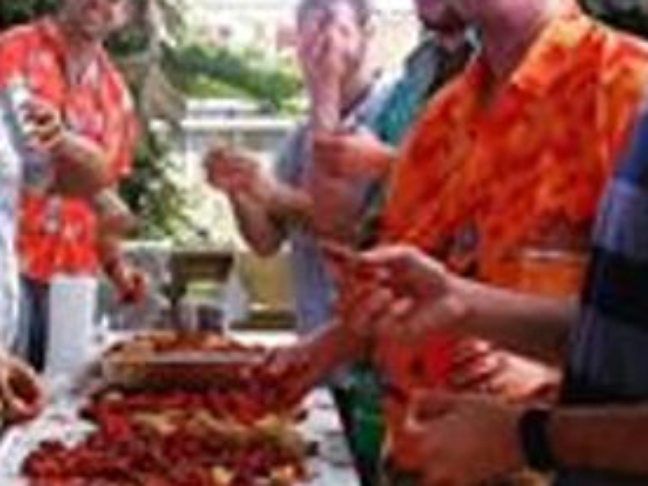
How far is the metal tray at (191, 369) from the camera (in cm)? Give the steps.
Endpoints: (99, 371), (257, 368)
Actual size ≈ 33.8 cm
Size in the image = √((257 - 99)² + (371 - 368)²) = 158 px
Focal length ≈ 1620 px
Depth = focal length · actual size / size in the image = 1620 · 33.8 / 158 = 346.6 cm
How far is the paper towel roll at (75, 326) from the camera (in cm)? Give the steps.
Endpoints: (74, 275), (69, 375)
Actual size ≈ 23.4 cm
Size in the image = √((74 - 69)² + (375 - 275)²) = 100 px
Depth = focal length · actual size / size in the image = 1620 · 23.4 / 100 = 379.1 cm
